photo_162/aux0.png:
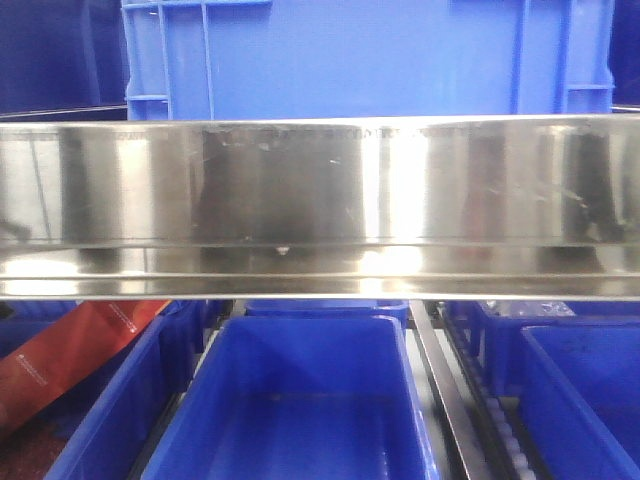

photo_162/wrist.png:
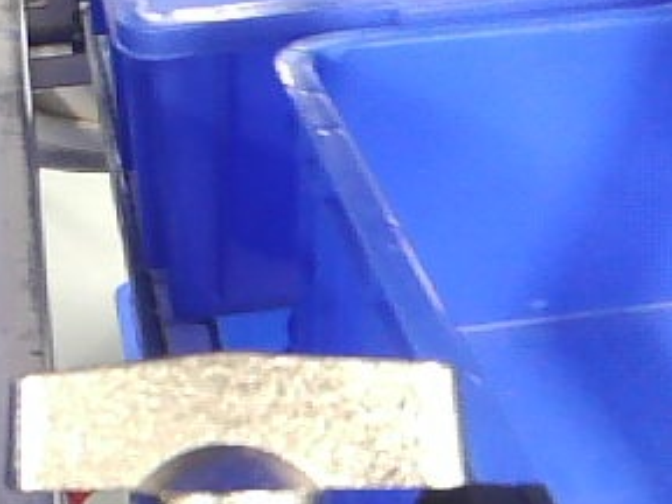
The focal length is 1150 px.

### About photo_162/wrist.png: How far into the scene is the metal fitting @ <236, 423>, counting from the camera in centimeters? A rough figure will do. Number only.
12

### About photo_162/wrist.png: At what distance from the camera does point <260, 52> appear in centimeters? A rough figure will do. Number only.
47

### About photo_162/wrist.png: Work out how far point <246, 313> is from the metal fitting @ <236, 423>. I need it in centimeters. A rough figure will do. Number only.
46

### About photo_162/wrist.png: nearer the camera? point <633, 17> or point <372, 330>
point <372, 330>

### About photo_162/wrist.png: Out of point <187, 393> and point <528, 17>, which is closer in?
point <187, 393>

